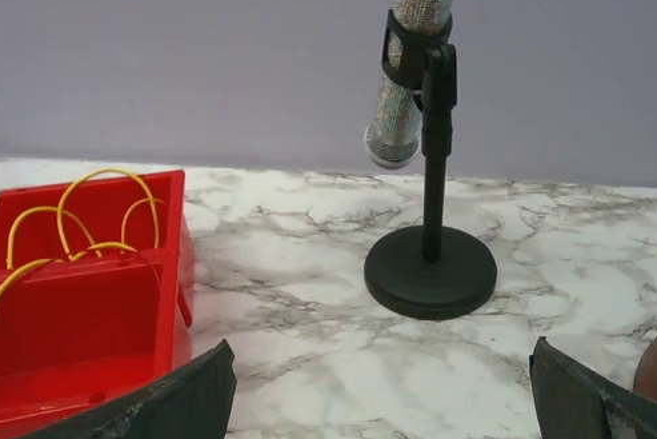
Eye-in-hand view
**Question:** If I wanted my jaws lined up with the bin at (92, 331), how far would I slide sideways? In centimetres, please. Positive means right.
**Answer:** -21.4

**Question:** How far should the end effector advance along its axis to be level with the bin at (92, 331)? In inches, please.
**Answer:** 5.5

